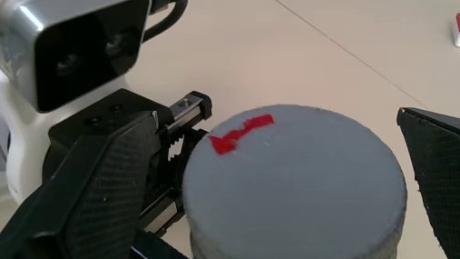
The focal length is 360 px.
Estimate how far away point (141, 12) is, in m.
0.118
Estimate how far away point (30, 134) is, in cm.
12.7
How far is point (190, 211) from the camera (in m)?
0.074
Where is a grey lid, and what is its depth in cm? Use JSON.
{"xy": [297, 212], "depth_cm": 6.9}
